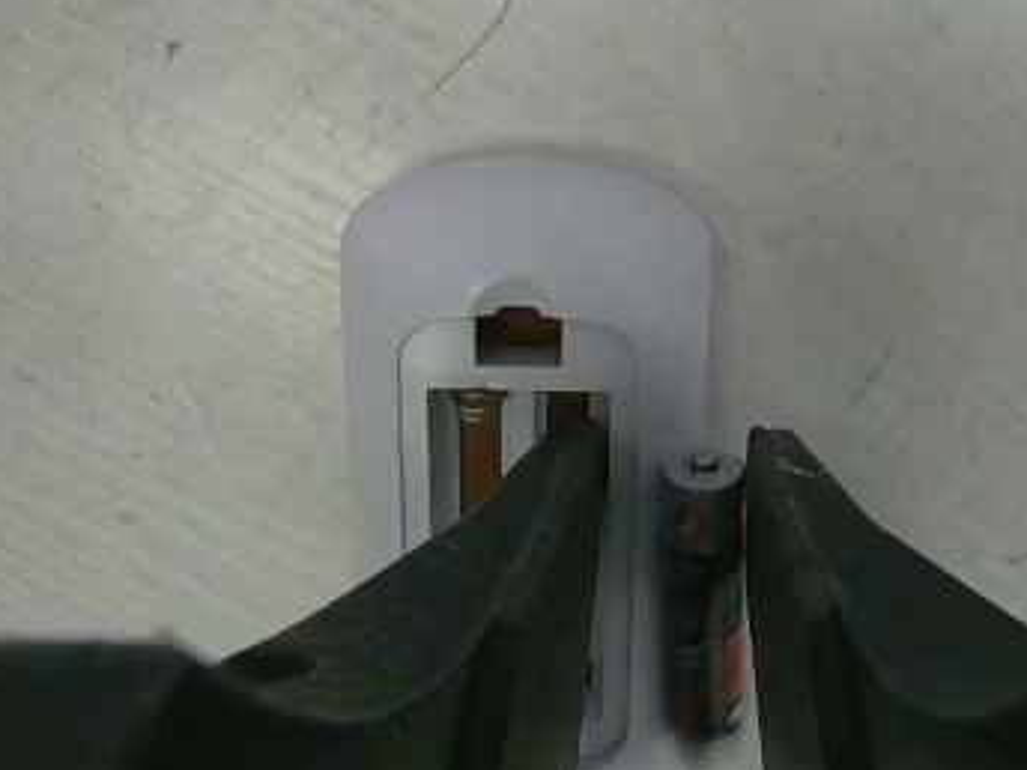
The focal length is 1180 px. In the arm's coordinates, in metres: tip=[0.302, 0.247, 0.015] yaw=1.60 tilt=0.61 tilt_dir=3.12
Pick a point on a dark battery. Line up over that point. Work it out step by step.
Dark battery: at (703, 487)
Going straight down, the gripper lands at: (669, 454)
Offset right in the image ≈ 0.004 m
Offset up in the image ≈ 0.000 m
Image right, in the arm's axes = (cos(yaw), sin(yaw)) = (cos(1.60), sin(1.60)) = (-0.029, 1.000)
Image up, in the arm's axes = (-sin(yaw), cos(yaw)) = (-1.000, -0.029)
Move = offset right · image right + offset up · image up = 0.004 · (-0.029, 1.000) + 0.000 · (-1.000, -0.029) = (0.000, 0.004) m
New position = tip + move = (0.302, 0.247) + (0.000, 0.004) = (0.302, 0.251) m
Length of the move = √(0.000² + 0.004²) = 0.004 m
Lined up before moving (within 0.02 m)? 0.004 < 0.02, so yes
